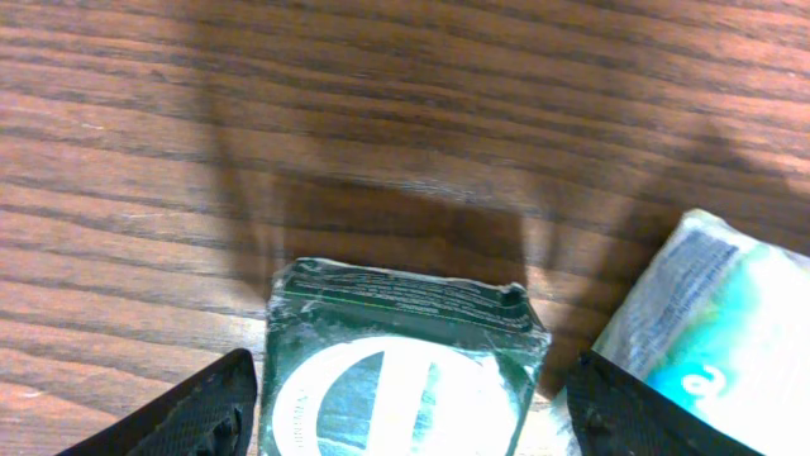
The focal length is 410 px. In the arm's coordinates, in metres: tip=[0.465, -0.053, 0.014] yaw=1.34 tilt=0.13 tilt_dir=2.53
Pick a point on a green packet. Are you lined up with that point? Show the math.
Green packet: at (406, 352)
Going straight down, the gripper lands at: (403, 374)
Gap right in the picture ≈ 0.000 m
Gap up in the picture ≈ 0.011 m
Picture right, in the arm's axes = (cos(yaw), sin(yaw)) = (cos(1.34), sin(1.34)) = (0.229, 0.973)
Picture up, in the arm's axes = (-sin(yaw), cos(yaw)) = (-0.973, 0.229)
Move = gap right × picture right + gap up × picture up = 0.000 × (0.229, 0.973) + 0.011 × (-0.973, 0.229) = (-0.011, 0.003) m
Target = tip + move = (0.465, -0.053) + (-0.011, 0.003) = (0.454, -0.050) m
Distance to move = √((-0.011)² + 0.003²) = 0.011 m
Lined up (within 0.02 m)? 0.011 < 0.02, so yes
